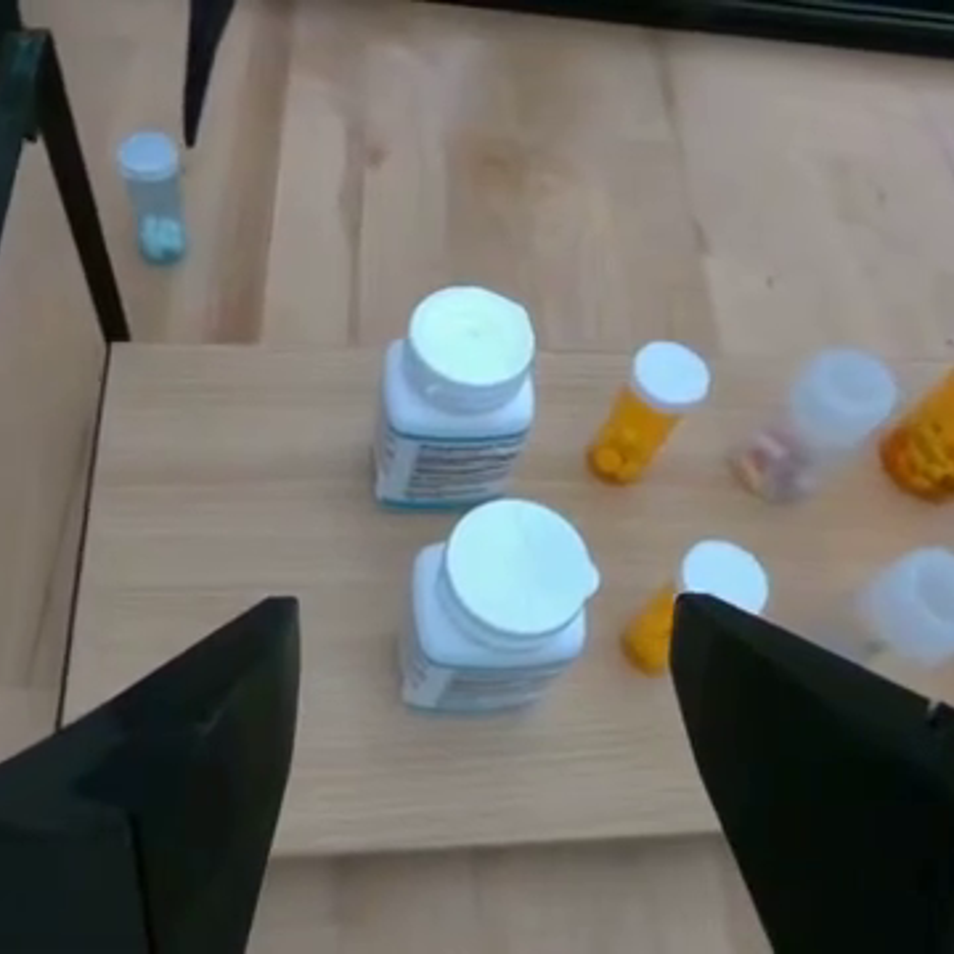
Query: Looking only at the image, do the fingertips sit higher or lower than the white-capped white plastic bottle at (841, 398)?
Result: lower
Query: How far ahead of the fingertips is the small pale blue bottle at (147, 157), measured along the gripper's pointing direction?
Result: about 31.3 cm
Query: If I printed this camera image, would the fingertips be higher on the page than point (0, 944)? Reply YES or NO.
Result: YES
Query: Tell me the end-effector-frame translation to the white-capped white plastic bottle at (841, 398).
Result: right by 14.1 cm / down by 2.1 cm / forward by 19.2 cm
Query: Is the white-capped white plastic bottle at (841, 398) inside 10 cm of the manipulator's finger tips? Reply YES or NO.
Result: NO
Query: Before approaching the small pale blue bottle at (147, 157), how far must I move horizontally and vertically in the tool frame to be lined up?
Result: left by 12.6 cm / up by 5.8 cm
